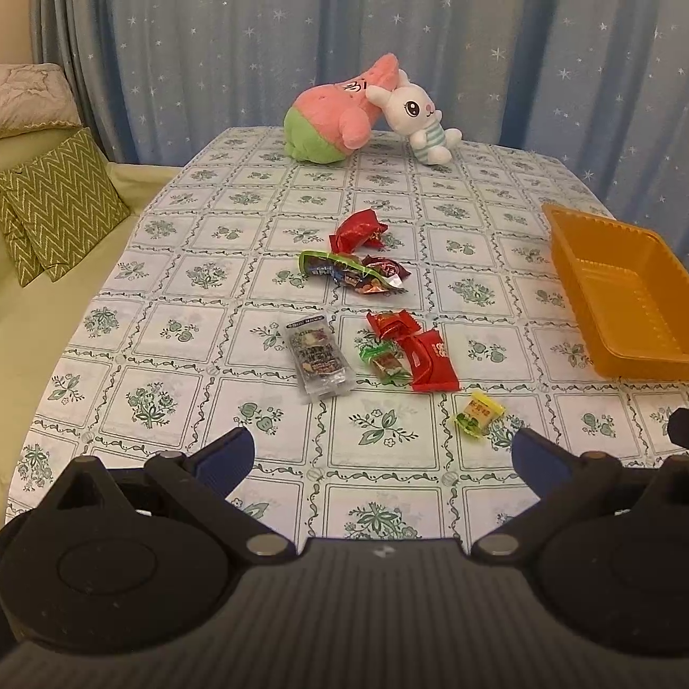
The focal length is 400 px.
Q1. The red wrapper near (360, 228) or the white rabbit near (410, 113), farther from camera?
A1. white rabbit

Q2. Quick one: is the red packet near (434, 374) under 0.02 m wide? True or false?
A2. false

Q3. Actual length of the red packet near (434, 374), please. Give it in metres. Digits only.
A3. 0.053

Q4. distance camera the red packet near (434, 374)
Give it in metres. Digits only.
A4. 0.336

